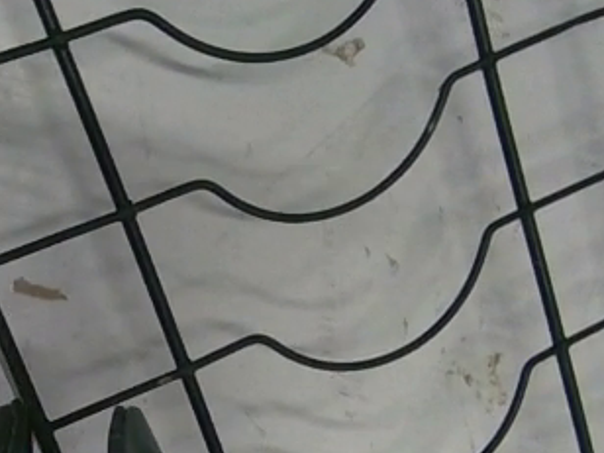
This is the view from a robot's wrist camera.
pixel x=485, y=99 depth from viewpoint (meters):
0.232
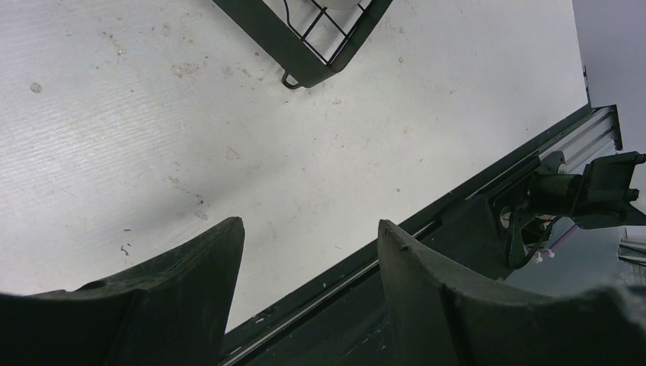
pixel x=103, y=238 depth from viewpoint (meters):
0.251
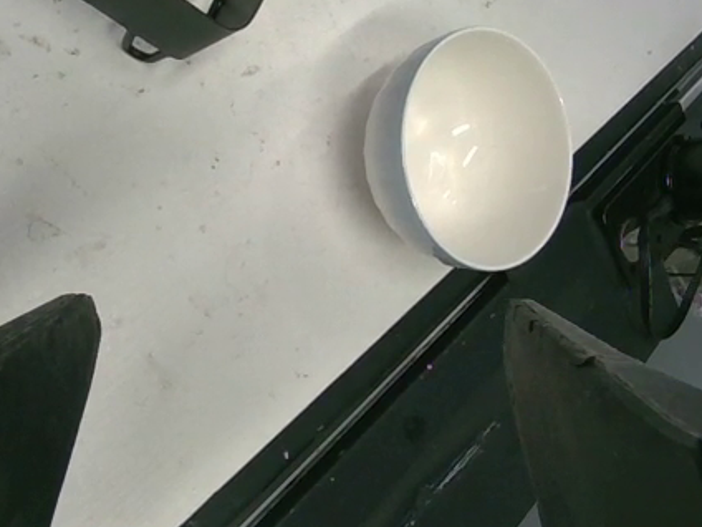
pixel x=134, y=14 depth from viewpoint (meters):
0.254
